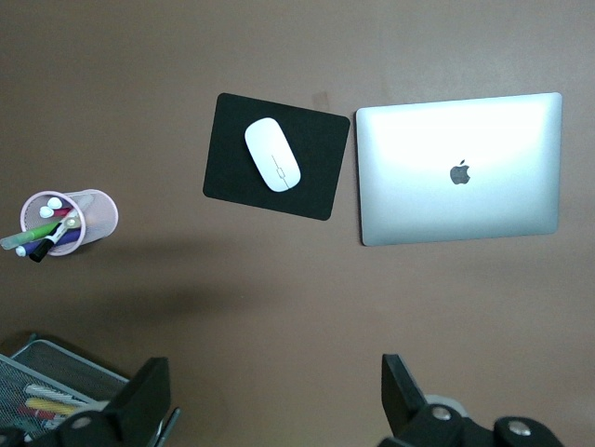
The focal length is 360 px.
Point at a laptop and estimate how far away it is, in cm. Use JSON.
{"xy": [453, 169], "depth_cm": 54.4}
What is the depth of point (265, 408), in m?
0.626
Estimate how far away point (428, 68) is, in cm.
52.8
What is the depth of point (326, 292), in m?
0.588
